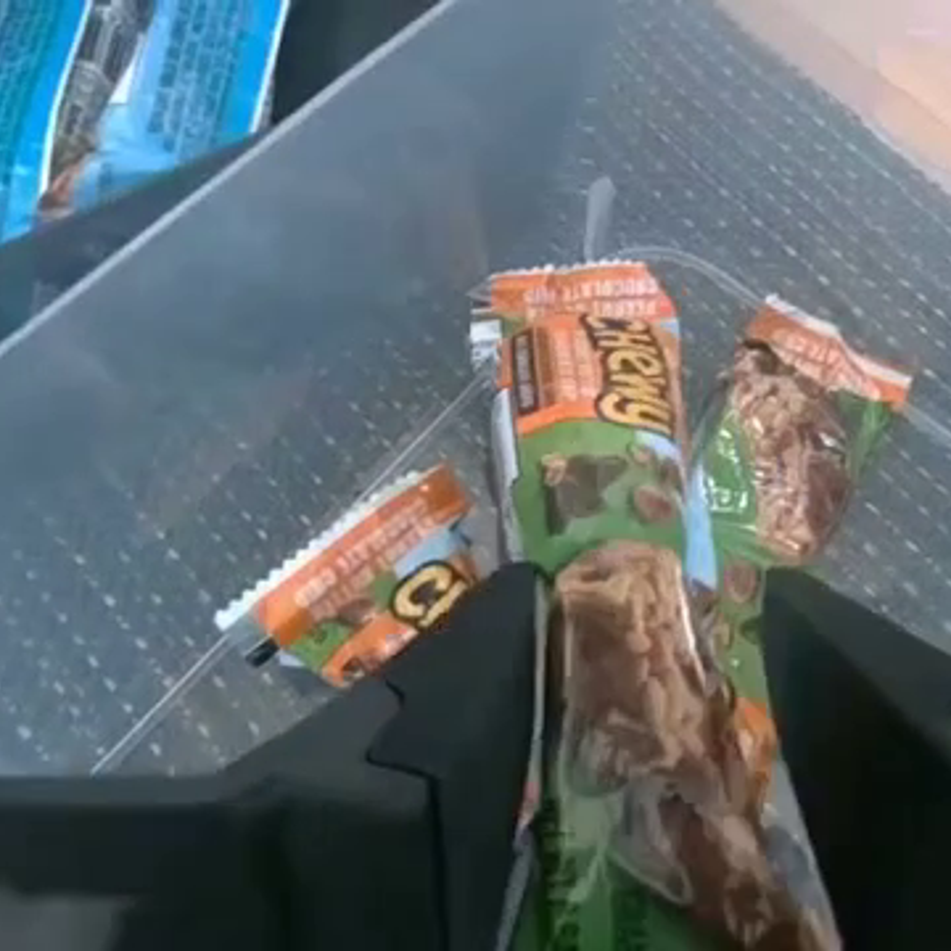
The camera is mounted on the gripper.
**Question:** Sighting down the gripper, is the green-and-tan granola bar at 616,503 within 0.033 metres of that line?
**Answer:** yes

